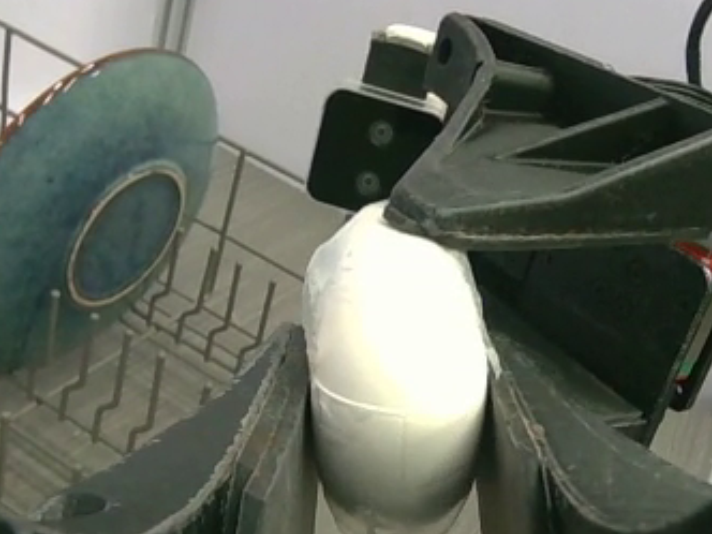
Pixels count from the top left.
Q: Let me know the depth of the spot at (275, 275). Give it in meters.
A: Depth: 0.741 meters.
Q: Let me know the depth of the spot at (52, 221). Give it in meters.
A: Depth: 0.429 meters.
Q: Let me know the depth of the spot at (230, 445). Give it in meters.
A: Depth: 0.094 meters.
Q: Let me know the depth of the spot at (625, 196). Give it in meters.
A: Depth: 0.151 meters.
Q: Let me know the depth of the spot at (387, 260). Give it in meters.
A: Depth: 0.121 meters.
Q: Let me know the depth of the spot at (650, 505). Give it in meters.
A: Depth: 0.072 meters.
